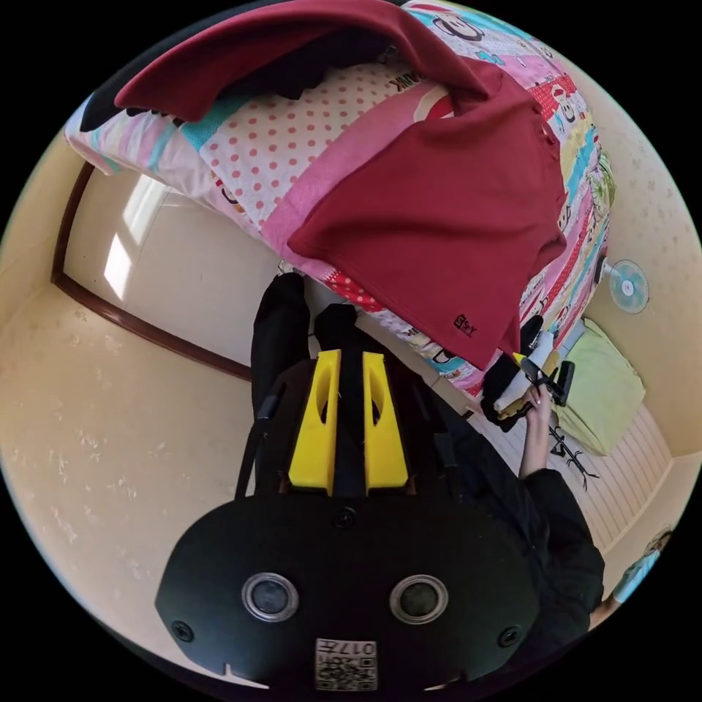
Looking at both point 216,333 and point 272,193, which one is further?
point 216,333

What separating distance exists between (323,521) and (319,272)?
0.268 m

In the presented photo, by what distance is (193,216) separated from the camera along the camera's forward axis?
0.498 m

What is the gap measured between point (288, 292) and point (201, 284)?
424 millimetres

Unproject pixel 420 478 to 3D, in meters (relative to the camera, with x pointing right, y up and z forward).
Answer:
(0.022, -0.041, 0.061)

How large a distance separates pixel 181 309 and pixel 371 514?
3.337 ft

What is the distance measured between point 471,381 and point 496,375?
0.379 ft

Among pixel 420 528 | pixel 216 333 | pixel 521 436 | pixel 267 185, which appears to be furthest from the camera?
pixel 521 436

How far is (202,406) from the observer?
66.1 cm

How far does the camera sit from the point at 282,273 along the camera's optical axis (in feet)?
2.425

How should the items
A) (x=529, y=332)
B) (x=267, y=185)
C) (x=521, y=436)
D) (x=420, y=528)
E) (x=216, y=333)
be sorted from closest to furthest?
(x=420, y=528), (x=267, y=185), (x=529, y=332), (x=216, y=333), (x=521, y=436)

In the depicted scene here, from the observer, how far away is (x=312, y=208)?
19.5cm

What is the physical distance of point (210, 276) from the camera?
0.661m

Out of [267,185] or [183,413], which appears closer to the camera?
[267,185]

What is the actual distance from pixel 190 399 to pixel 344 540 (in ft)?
2.905

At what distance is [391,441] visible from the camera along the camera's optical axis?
0.074 m

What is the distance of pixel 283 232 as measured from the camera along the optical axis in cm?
20.4

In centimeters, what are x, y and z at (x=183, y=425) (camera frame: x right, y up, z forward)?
(-60.5, -23.9, 54.8)

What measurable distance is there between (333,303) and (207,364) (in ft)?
2.163

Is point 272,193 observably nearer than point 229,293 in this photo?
Yes

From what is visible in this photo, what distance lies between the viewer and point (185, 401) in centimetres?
61.6

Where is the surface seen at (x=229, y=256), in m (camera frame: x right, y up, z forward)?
(-0.484, 0.388, 0.649)

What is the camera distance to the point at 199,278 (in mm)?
648
